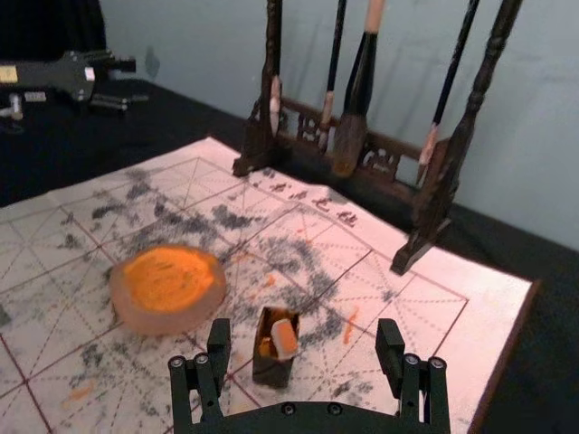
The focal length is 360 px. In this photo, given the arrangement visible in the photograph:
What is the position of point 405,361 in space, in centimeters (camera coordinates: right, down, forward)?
(4.7, 5.7, 14.0)

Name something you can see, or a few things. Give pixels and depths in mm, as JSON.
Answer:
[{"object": "box", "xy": [270, 371], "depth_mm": 230}, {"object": "block", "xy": [285, 336], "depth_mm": 198}]

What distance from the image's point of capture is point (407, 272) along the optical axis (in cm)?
34.7

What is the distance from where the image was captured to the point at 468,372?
0.262 m

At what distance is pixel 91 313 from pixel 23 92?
0.788 ft

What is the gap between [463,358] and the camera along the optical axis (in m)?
0.271

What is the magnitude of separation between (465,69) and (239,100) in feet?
1.282

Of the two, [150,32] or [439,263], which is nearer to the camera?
[439,263]

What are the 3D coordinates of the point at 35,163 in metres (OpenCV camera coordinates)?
(-0.343, -0.074, 0.481)

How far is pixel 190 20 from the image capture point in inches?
25.89

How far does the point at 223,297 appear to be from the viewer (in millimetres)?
303

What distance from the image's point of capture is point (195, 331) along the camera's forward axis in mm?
280

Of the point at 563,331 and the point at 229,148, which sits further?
the point at 229,148

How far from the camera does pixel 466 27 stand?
26.0 centimetres

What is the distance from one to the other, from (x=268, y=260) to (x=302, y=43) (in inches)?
13.90

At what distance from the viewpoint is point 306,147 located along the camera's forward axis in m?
0.437

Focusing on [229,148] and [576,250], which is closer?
[576,250]

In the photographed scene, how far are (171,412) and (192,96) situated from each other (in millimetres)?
653
